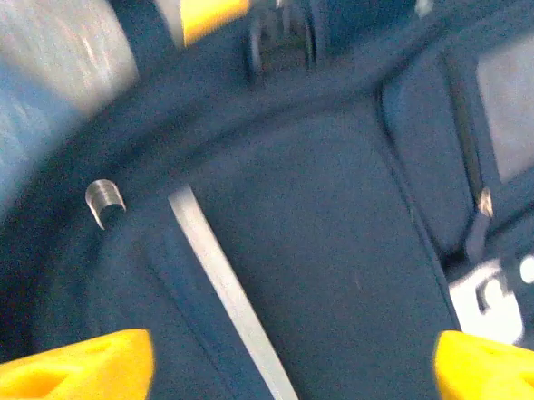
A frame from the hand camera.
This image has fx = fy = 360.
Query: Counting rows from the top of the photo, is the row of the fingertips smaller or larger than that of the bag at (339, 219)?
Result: larger
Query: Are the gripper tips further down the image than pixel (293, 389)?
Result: no
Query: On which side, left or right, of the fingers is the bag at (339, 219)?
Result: right
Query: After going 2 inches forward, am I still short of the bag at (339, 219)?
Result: yes
